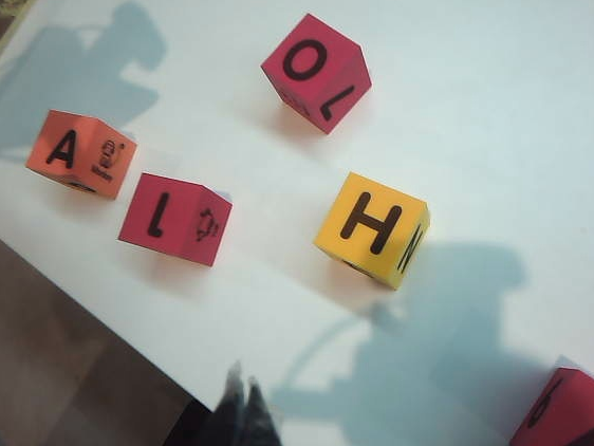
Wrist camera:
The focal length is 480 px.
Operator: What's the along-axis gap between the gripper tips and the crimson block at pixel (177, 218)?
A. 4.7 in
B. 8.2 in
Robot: B
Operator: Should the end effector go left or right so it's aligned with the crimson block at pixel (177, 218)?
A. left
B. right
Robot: A
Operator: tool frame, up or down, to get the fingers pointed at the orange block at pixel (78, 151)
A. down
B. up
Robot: A
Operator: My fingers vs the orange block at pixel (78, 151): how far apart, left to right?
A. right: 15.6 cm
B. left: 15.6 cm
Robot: B
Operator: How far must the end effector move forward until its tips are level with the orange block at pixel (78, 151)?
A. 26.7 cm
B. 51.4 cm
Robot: A
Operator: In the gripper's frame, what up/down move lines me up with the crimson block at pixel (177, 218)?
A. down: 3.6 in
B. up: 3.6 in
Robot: A
